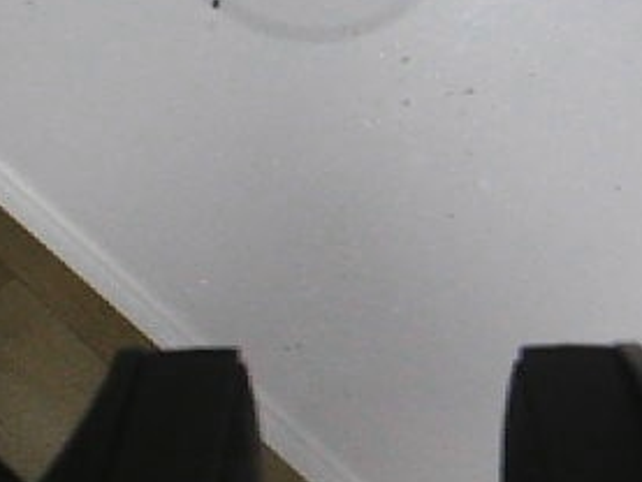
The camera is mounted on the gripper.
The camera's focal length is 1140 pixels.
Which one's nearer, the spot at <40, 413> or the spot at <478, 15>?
the spot at <478, 15>

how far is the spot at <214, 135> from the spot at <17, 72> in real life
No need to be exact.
66 mm

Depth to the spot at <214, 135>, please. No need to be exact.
359 mm

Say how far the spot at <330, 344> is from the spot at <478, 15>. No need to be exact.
121 mm

